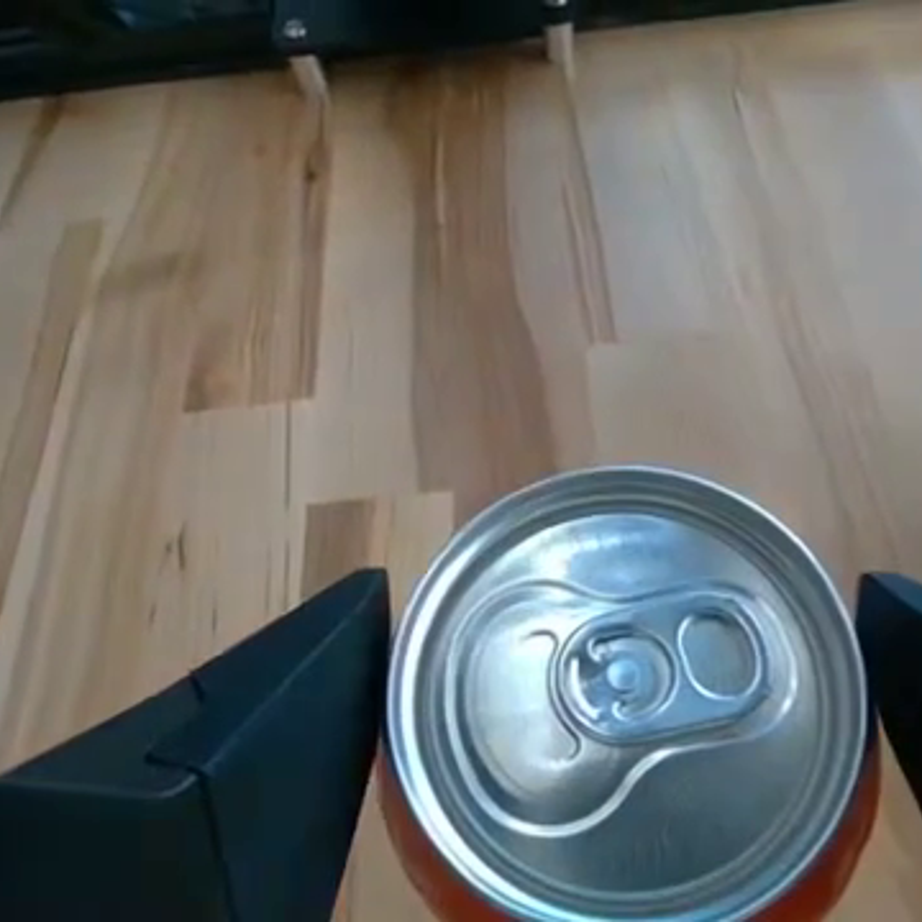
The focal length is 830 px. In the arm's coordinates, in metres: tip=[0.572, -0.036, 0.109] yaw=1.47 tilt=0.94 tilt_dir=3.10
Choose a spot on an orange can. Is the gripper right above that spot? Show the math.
Orange can: pixel (623, 690)
Spot straight below the gripper: (647, 605)
Gap right in the picture ≈ -0.004 m
Gap up in the picture ≈ -0.013 m
Picture right, in the arm's axes = (cos(yaw), sin(yaw)) = (cos(1.47), sin(1.47)) = (0.101, 0.995)
Picture up, in the arm's axes = (-sin(yaw), cos(yaw)) = (-0.995, 0.101)
Move = gap right × picture right + gap up × picture up = -0.004 × (0.101, 0.995) + (-0.013) × (-0.995, 0.101) = (0.013, -0.005) m
Target = tip + move = (0.572, -0.036) + (0.013, -0.005) = (0.585, -0.041) m
Distance to move = √(0.013² + (-0.005)²) = 0.014 m
Lined up (within 0.02 m)? 0.014 < 0.02, so yes
